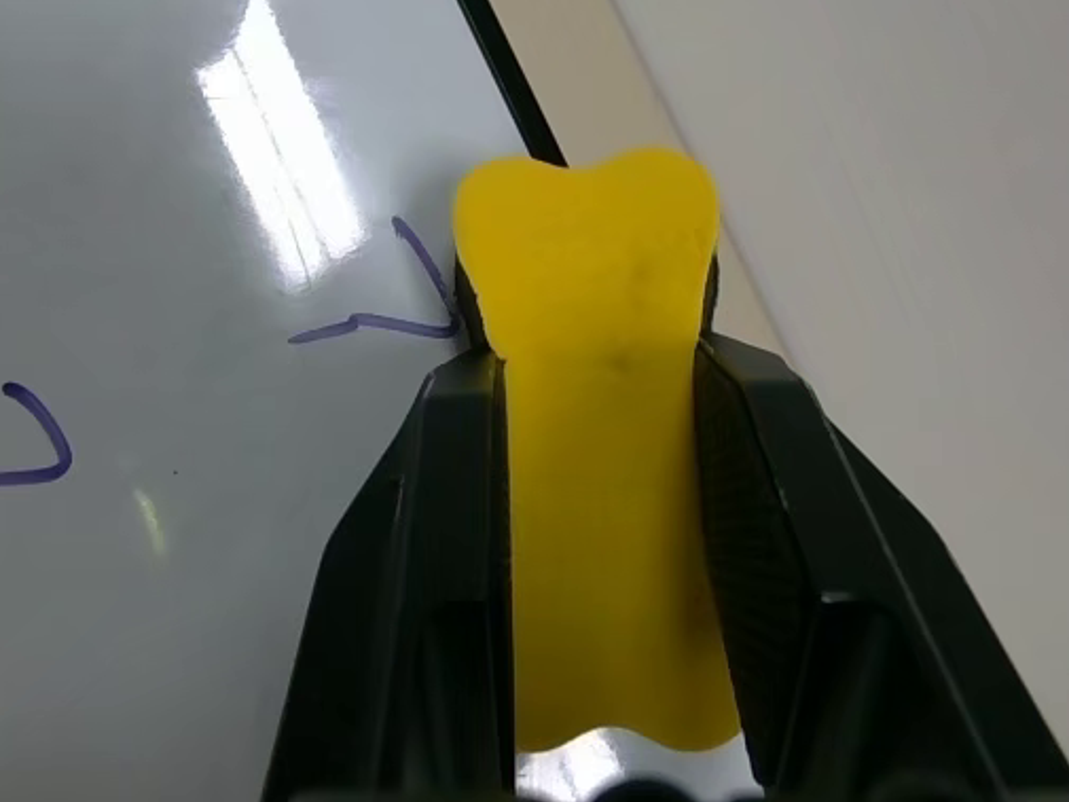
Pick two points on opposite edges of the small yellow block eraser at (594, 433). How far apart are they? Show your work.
Actual size: about 6.3 cm
Edge pixels: (584, 166), (605, 724)
Size in pixels = sqrt((605 - 584)^2 + (724 - 166)^2) = 558 px
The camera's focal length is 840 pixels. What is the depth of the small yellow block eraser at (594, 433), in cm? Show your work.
Depth = focal length * actual size / size in pixels = 840 * 6.3 / 558 = 9.5 cm
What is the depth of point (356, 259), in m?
0.113
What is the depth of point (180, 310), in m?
0.108
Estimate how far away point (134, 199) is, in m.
0.109
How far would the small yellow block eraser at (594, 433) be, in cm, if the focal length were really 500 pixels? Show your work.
Depth = focal length * actual size / size in pixels = 500 * 6.3 / 558 = 5.6 cm
